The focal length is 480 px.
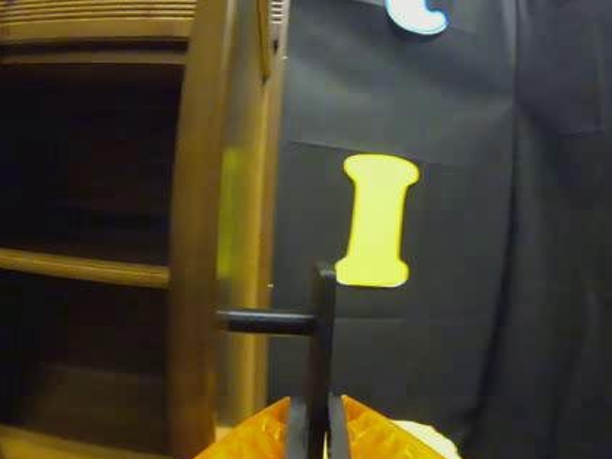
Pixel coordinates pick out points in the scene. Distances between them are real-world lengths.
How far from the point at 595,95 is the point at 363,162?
1.751 feet

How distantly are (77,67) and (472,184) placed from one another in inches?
34.81

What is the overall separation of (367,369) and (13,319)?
753 millimetres

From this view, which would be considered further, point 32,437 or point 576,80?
point 576,80

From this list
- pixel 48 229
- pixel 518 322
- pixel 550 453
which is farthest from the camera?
pixel 518 322

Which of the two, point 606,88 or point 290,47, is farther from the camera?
point 290,47

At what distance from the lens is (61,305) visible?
679mm

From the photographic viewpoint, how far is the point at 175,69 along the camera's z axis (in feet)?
1.335

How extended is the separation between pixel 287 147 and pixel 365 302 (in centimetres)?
41.6

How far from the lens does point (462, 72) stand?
1011mm

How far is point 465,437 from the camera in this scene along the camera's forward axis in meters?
1.084

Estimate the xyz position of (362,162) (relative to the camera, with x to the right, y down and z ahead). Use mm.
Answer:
(121, -162, 984)

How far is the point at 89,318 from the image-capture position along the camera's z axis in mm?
688

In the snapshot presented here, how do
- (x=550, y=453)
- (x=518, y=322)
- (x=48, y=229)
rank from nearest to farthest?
(x=48, y=229) → (x=550, y=453) → (x=518, y=322)

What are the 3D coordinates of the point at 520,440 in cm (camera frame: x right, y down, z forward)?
(49.9, 57.7, 91.6)

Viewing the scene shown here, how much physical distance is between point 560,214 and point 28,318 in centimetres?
105.5

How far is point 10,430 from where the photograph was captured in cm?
47.1

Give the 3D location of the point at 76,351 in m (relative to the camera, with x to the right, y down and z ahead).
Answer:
(-0.377, 0.238, 0.687)

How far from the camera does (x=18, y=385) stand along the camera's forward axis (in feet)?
1.968

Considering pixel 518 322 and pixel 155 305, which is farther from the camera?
pixel 518 322

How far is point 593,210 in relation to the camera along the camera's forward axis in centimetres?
81.2

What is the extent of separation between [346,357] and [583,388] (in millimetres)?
528

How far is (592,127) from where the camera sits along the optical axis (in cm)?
81.6
